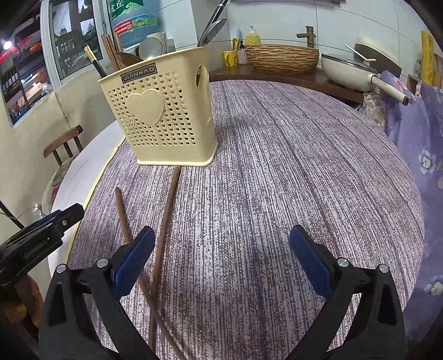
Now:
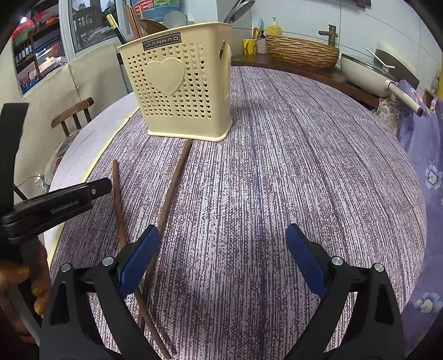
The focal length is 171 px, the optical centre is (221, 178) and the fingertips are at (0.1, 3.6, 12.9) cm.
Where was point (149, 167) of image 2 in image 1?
[141, 198]
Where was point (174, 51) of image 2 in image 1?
[152, 82]
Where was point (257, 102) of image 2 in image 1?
[240, 118]
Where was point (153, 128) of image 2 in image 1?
[142, 157]
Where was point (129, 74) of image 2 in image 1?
[112, 107]
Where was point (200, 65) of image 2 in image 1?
[179, 94]
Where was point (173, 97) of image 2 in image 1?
[156, 127]
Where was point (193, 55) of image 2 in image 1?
[170, 85]
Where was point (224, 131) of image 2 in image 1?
[210, 154]
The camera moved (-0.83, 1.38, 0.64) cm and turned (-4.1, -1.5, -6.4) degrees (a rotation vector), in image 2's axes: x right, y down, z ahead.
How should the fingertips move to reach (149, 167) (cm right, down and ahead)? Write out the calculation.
In image 1: (141, 198)
Lens distortion: too large to triangulate
Depth ~ 20.4 cm
Right of the camera ~ -9.3 cm
Down from the camera ~ -1.5 cm
From the fingertips = (right, down, depth) - fingertips = (-9.3, -1.5, 20.4) - (0.1, 3.6, 12.9) = (-9.4, -5.1, 7.5) cm
Between the fingers? no
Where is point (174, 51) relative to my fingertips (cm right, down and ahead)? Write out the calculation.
In image 1: (152, 82)
Lens distortion: too large to triangulate
Depth ~ 14.0 cm
Right of the camera ~ -5.1 cm
Down from the camera ~ -13.6 cm
From the fingertips = (right, down, depth) - fingertips = (-5.1, -13.6, 14.0) - (0.1, 3.6, 12.9) = (-5.2, -17.2, 1.1) cm
Between the fingers? no
